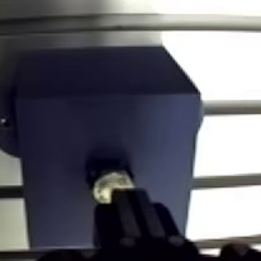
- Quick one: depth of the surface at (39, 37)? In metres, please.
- about 0.246 m
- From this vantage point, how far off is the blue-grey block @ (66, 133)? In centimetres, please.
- about 19.4 cm
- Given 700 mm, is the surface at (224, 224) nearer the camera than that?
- yes
